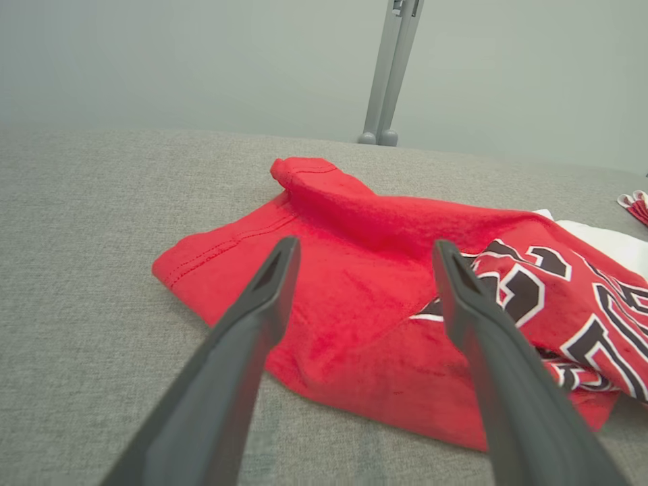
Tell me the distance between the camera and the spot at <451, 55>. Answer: 60.7 centimeters
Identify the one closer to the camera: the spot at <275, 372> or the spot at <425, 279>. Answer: the spot at <275, 372>
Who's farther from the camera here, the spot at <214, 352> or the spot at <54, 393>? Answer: the spot at <54, 393>
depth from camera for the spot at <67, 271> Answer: 20.1 centimeters
